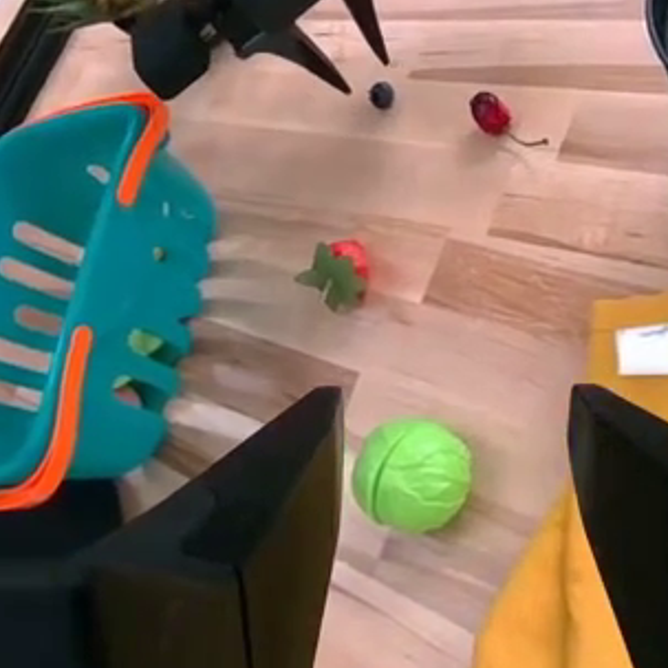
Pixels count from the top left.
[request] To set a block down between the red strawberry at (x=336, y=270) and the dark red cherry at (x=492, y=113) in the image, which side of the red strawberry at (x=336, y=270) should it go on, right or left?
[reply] right
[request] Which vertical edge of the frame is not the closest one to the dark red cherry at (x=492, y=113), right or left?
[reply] left
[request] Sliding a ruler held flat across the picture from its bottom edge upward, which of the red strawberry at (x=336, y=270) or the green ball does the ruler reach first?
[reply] the green ball
